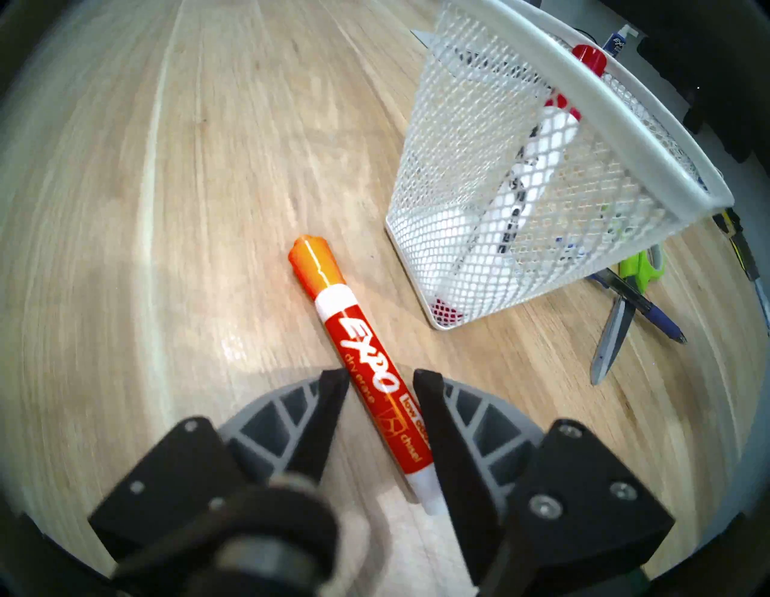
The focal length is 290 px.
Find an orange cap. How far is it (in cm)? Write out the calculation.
Location: (311, 258)
Edges: (295, 274), (333, 255)
Size in the image = sqrt((333 - 295)**2 + (274 - 255)**2) = 42 px
True size ~ 1.8 cm
Distance from the camera = focal length * true size / size in the image = 290 * 1.8 / 42 = 12.4 cm
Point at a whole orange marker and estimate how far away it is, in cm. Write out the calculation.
Location: (391, 405)
Edges: (354, 383), (392, 363)
Size in the image = sqrt((392 - 354)**2 + (383 - 363)**2) = 43 px
True size ~ 1.7 cm
Distance from the camera = focal length * true size / size in the image = 290 * 1.7 / 43 = 11.5 cm
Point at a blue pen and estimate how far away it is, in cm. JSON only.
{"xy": [608, 278], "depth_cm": 18.6}
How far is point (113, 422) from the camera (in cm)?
8.6
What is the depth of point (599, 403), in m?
0.151
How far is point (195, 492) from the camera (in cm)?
5.2
